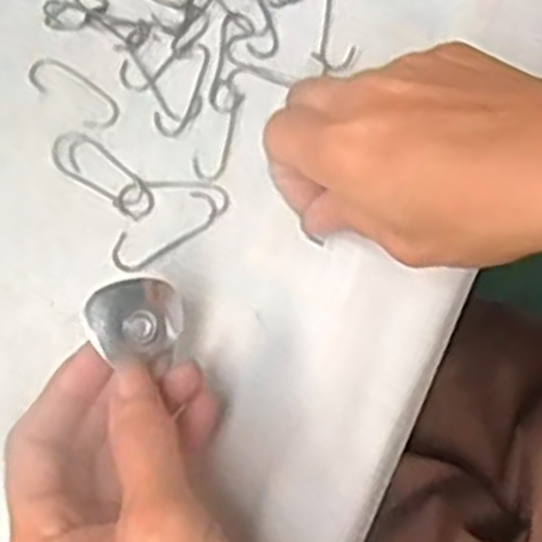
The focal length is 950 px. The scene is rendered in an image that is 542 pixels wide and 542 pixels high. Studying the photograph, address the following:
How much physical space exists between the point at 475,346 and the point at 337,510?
7.96 inches

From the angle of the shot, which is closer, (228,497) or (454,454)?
(228,497)

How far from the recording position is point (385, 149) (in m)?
0.293

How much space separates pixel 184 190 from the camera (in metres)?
0.372

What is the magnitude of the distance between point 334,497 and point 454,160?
0.428 feet

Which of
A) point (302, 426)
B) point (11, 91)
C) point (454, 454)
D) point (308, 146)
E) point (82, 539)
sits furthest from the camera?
point (454, 454)

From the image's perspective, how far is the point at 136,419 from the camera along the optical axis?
0.290 metres

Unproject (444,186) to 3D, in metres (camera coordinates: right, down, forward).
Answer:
(0.052, -0.025, 0.287)

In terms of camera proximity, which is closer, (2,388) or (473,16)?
(2,388)

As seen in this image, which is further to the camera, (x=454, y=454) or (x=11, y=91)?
(x=454, y=454)

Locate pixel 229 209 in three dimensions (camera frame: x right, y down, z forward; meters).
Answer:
(-0.016, -0.024, 0.371)

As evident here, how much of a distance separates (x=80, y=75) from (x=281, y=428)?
16.4 centimetres

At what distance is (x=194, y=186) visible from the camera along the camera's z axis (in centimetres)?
37.3

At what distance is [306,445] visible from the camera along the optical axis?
346 millimetres

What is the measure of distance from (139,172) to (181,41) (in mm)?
58

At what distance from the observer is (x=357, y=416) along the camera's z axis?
35.0 centimetres

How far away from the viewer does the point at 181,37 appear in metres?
0.388

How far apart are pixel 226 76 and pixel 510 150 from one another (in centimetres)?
14.4

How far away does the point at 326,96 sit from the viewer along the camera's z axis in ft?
1.069

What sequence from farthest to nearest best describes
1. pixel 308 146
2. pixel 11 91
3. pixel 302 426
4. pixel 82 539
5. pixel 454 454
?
pixel 454 454, pixel 11 91, pixel 302 426, pixel 308 146, pixel 82 539

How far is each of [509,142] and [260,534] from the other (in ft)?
0.522

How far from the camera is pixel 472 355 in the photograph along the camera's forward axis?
519 mm

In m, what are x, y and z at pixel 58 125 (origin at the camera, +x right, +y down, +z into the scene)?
(-0.086, -0.058, 0.378)
